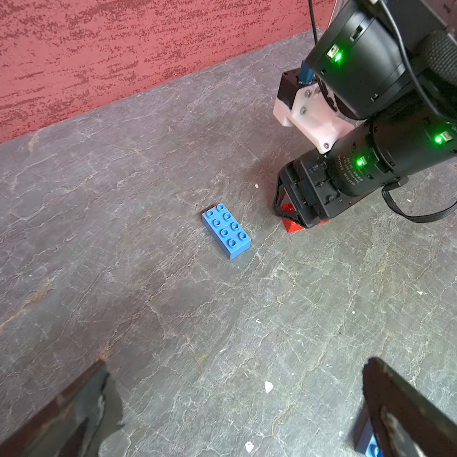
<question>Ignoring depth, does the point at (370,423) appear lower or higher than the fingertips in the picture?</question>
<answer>Lower.</answer>
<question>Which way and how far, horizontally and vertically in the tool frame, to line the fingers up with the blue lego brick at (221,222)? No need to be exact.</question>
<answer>1 in left and 2 in down.</answer>
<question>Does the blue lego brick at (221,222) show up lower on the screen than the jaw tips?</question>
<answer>No.</answer>
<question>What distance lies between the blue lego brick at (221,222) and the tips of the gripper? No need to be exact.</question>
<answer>~9 in.</answer>
